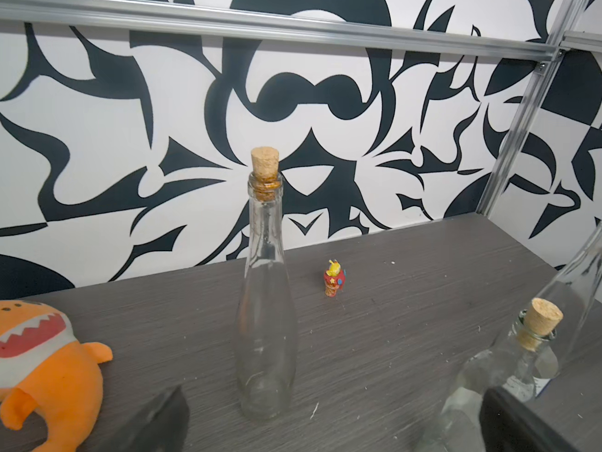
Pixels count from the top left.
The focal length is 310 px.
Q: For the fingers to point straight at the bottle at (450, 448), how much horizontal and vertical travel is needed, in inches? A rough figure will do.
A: Right 5 inches; down 10 inches.
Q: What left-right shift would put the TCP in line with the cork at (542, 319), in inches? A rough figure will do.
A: Right 7 inches.
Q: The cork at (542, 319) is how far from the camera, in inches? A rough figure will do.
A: 9 inches.
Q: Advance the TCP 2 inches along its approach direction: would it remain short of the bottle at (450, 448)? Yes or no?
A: Yes.
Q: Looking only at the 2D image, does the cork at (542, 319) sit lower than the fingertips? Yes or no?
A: No.
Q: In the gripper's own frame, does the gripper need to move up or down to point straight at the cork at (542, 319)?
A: Down.
